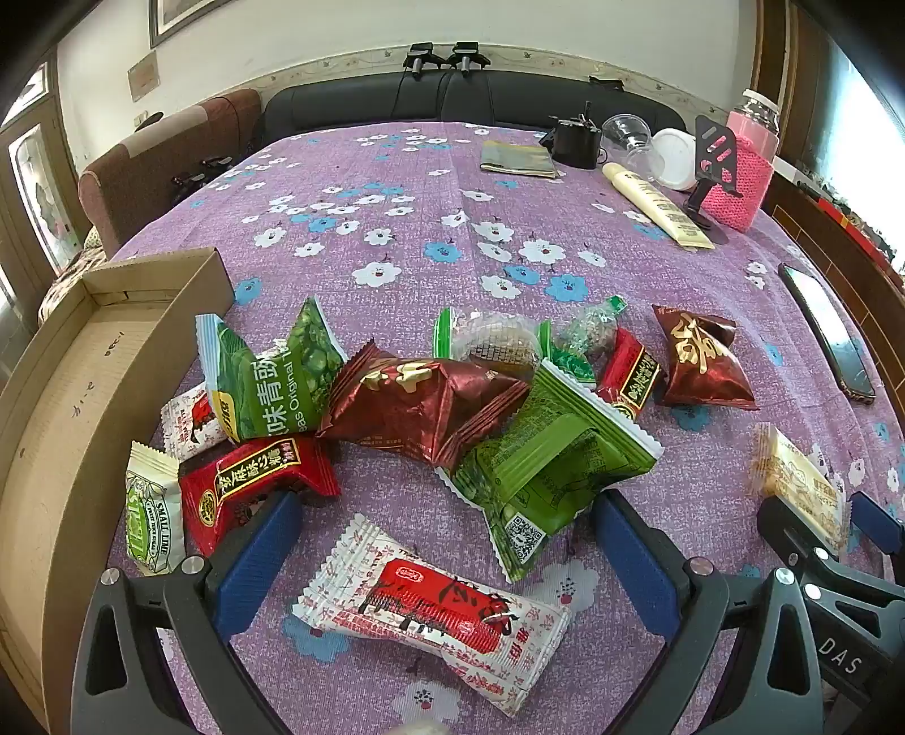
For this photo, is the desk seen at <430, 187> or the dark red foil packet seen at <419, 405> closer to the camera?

dark red foil packet

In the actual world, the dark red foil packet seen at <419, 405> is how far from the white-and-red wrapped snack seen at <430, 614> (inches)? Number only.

2.5

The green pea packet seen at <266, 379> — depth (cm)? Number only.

9.6

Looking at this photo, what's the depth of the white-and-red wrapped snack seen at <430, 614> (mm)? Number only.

80

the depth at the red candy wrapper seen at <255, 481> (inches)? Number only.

3.9

